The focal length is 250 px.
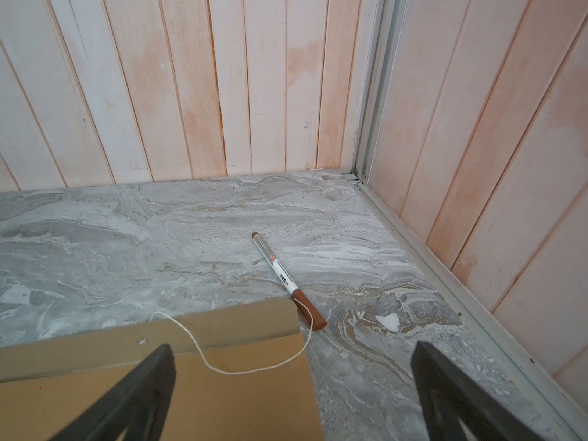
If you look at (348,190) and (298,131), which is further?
(298,131)

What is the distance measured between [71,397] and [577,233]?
415 millimetres

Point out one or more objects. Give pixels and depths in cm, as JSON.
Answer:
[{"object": "brown-capped marker", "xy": [286, 282], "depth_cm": 25.3}]

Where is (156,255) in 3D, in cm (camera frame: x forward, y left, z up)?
(29.0, 16.0, -3.8)

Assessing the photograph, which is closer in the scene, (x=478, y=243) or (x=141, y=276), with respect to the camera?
(x=141, y=276)

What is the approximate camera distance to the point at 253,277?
267mm

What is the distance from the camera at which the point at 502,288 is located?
0.911ft

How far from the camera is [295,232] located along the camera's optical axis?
1.088 feet

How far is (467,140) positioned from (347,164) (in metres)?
0.245

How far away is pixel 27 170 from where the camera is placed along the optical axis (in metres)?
0.430

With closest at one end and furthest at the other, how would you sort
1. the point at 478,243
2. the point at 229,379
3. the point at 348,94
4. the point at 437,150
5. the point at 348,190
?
the point at 229,379, the point at 478,243, the point at 437,150, the point at 348,190, the point at 348,94

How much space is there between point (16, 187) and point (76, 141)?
13.8 cm

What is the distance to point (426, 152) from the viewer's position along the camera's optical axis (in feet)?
1.214

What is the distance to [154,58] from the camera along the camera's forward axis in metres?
0.386

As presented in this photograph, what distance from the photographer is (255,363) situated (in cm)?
19.2

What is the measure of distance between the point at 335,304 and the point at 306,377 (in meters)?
0.074

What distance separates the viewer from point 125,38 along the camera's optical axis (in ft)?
1.209

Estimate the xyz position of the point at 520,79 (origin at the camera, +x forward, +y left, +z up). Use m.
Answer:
(0.242, -0.227, 0.131)
